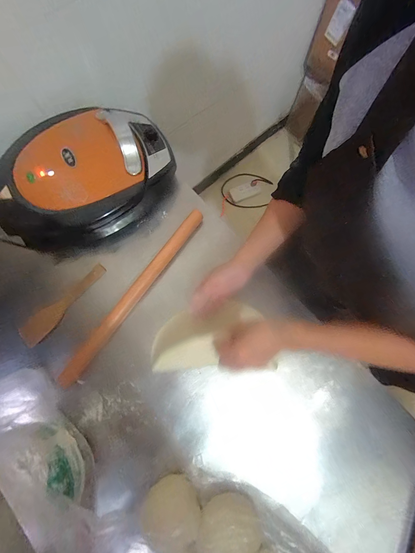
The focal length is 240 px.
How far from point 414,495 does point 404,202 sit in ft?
2.086

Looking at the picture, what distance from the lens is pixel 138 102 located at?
2.760ft

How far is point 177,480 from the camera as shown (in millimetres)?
471

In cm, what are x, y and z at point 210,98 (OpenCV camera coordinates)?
(1.3, -76.1, 101.6)

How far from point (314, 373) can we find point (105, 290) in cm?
54.2

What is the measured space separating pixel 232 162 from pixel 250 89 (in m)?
0.406

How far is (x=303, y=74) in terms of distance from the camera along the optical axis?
120.0 cm

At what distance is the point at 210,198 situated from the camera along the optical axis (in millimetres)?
1461

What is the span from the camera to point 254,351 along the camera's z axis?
0.368m

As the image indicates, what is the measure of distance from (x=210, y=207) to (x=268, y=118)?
0.585 m

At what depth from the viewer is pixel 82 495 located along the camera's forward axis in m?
0.404

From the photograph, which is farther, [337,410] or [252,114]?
[252,114]

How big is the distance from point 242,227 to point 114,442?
3.935 feet

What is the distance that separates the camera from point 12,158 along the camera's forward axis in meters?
0.575

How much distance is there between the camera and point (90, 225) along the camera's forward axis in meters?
0.533

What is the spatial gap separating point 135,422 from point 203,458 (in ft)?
0.529

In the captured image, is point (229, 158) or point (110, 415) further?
point (229, 158)

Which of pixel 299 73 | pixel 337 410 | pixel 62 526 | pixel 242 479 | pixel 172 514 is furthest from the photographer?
pixel 299 73

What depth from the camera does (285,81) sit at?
3.927 ft

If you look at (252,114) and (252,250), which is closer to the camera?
(252,250)

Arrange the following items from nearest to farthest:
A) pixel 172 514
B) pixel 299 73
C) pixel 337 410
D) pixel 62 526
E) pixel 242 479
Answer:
pixel 62 526 → pixel 172 514 → pixel 242 479 → pixel 337 410 → pixel 299 73

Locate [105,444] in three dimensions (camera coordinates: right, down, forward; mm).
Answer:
(-217, 358, 504)

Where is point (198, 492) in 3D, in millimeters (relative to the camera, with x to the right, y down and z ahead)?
(-17, 421, 463)
